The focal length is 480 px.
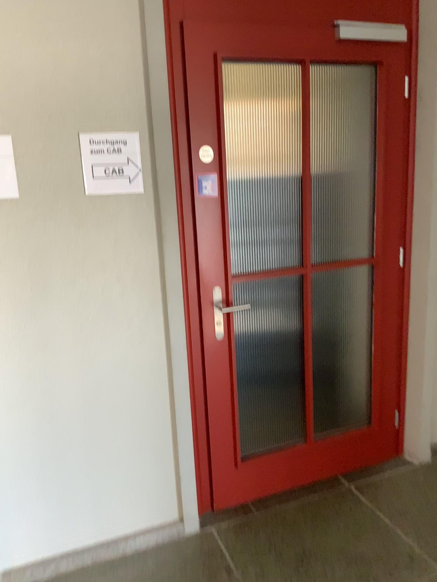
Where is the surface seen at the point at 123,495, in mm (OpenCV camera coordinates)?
(-401, 895, 2051)

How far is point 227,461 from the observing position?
7.40ft

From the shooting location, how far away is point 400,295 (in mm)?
2445

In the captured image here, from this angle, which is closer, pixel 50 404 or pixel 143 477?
pixel 50 404

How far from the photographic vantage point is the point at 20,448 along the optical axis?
1.85 meters

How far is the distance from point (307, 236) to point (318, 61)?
744mm

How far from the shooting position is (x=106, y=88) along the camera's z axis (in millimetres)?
1720

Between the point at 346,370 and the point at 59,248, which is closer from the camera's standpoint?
the point at 59,248

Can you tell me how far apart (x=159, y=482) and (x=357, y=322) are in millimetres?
1361

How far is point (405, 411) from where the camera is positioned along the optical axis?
258 centimetres

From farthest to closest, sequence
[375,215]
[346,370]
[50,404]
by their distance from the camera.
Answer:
[346,370] > [375,215] > [50,404]

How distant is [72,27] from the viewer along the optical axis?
1.64m

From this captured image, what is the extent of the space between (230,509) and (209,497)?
112 mm

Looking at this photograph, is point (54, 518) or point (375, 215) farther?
point (375, 215)

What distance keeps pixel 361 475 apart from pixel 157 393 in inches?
47.8

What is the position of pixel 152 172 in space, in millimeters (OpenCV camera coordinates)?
(-243, -419, 1811)

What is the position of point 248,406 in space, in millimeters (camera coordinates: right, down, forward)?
(143, 573, 2266)

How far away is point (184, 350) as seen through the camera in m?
2.07

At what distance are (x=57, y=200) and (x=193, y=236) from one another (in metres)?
0.57

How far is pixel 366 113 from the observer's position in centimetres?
227

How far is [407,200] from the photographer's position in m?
2.33

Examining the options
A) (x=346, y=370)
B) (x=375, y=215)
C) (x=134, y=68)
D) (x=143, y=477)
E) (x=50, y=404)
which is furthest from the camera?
(x=346, y=370)

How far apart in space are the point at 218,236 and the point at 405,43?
3.95ft
